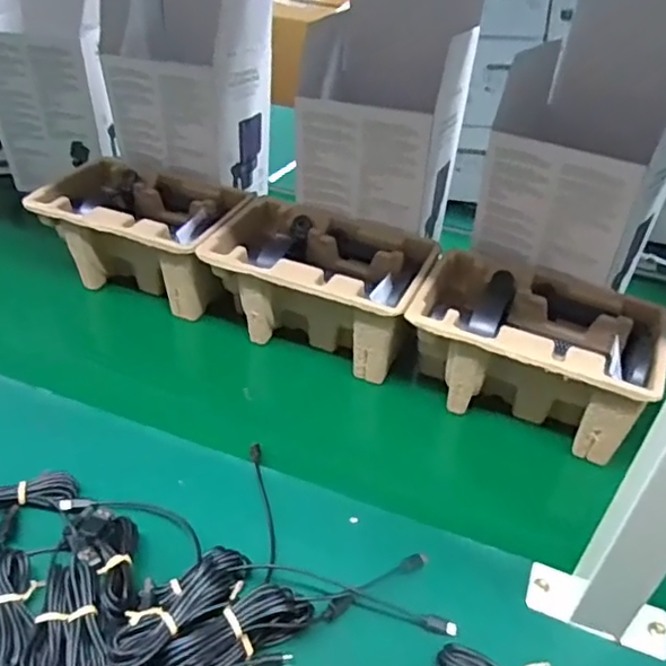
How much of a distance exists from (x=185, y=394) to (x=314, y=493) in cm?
32.7

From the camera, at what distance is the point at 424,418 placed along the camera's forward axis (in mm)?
668

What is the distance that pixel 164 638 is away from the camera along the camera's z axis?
1.331ft

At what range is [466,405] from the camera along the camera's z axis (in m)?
0.631

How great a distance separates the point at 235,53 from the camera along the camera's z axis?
0.744m

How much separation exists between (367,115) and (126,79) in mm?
309

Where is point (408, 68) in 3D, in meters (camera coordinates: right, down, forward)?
(0.087, -0.305, 0.735)

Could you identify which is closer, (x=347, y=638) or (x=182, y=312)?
(x=347, y=638)

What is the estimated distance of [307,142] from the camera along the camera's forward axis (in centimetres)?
70.3

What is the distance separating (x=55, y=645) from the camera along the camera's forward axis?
1.378 ft

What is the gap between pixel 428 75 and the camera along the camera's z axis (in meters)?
0.736

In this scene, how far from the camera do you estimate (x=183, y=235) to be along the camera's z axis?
700 mm

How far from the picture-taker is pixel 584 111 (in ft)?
2.304

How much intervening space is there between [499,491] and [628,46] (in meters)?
0.483

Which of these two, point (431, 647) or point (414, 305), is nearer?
point (431, 647)

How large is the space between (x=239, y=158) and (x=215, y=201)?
0.350ft

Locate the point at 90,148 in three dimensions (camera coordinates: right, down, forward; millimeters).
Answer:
(-339, -259, 893)

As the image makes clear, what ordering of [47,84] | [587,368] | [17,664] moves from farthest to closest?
[47,84]
[587,368]
[17,664]

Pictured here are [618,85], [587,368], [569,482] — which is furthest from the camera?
[618,85]

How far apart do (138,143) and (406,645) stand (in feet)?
2.122

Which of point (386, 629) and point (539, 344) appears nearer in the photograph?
point (386, 629)

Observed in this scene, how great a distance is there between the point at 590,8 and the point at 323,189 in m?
0.326

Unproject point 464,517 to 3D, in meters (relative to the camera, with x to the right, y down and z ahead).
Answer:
(0.136, 0.190, 0.658)
